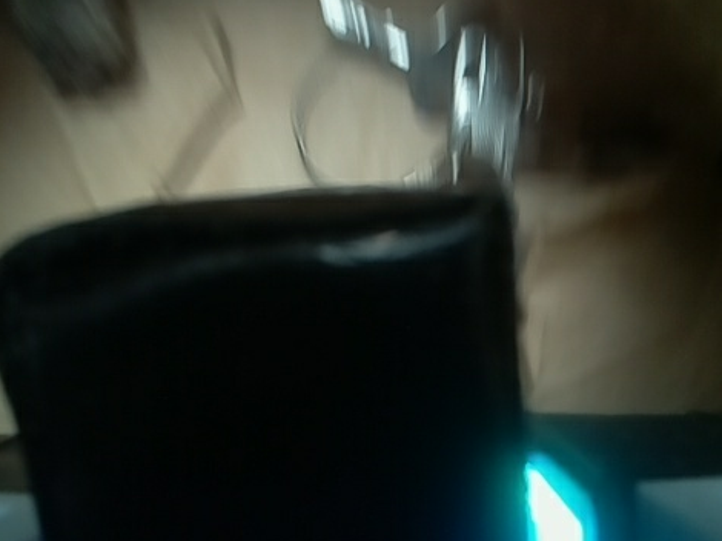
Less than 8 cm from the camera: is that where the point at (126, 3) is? Nope.
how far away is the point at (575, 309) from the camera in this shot In this image, the depth of the point at (575, 309) is roughly 14.1 cm.
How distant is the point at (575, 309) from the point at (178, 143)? As the crow flies, the point at (178, 143) to the point at (575, 309) is 12.1 cm.
